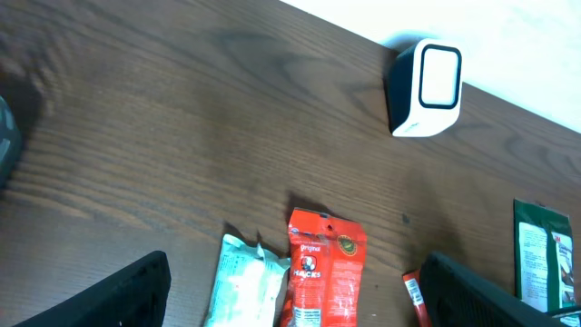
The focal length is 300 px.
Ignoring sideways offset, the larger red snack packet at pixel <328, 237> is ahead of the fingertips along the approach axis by 208 mm.
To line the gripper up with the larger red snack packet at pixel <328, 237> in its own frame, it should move 43 mm to the right and 163 mm down.
